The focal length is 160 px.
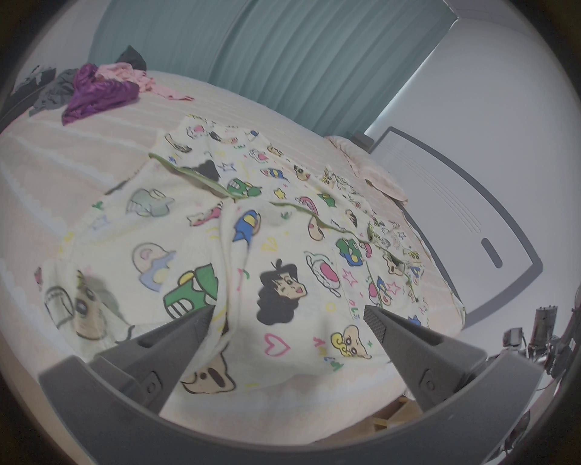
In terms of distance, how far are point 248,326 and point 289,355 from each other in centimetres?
4.0

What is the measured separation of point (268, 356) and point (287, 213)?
15.6 centimetres

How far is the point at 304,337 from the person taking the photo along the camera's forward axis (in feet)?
0.388

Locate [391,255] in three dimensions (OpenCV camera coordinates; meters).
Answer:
(0.195, 0.045, 0.266)

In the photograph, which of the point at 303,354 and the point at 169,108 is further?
the point at 169,108

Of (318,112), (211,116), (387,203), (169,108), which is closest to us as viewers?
(169,108)

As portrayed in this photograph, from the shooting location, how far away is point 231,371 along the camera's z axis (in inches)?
3.10

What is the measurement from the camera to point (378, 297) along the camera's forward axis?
200mm

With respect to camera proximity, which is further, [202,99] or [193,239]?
[202,99]

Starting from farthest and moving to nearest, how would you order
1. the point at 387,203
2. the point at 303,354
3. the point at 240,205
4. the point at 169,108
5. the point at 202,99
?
the point at 387,203, the point at 202,99, the point at 169,108, the point at 240,205, the point at 303,354

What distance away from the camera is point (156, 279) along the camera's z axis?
88mm

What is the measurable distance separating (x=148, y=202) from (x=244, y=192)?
0.109 meters

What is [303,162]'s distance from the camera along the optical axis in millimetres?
416

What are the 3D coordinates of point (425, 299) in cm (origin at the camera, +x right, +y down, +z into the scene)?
(34.5, 17.1, 29.9)

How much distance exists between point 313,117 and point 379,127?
2.175 feet

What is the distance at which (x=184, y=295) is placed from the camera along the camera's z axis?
0.305 ft

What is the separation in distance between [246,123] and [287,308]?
0.510 m

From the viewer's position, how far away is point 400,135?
969 millimetres

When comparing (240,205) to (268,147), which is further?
(268,147)

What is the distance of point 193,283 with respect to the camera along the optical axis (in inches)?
3.99

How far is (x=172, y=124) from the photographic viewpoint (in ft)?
0.750

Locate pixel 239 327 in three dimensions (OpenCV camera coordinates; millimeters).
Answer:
(-36, 69, 100)

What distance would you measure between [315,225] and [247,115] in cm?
55.1
